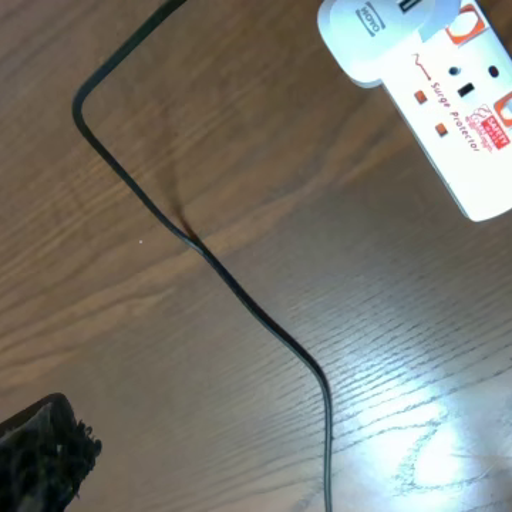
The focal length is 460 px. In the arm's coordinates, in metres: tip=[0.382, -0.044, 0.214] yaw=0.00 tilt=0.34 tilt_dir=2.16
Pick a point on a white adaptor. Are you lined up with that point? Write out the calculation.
White adaptor: pixel (443, 71)
Where the gripper would land: (360, 259)
Error right in the picture ~ 0.045 m
Error up in the picture ~ 0.113 m
Picture right, in the arm's axes = (cos(yaw), sin(yaw)) = (cos(0.00), sin(0.00)) = (1.000, 0.000)
Picture up, in the arm's axes = (-sin(yaw), cos(yaw)) = (0.000, 1.000)
Move = error right * picture right + error up * picture up = 0.045 * (1.000, 0.000) + 0.113 * (0.000, 1.000) = (0.045, 0.113) m
New position = tip + move = (0.382, -0.044) + (0.045, 0.113) = (0.427, 0.069) m
Distance to move = sqrt(0.045**2 + 0.113**2) = 0.122 m
Lined up (within 0.02 m)? 0.122 >= 0.02, so no
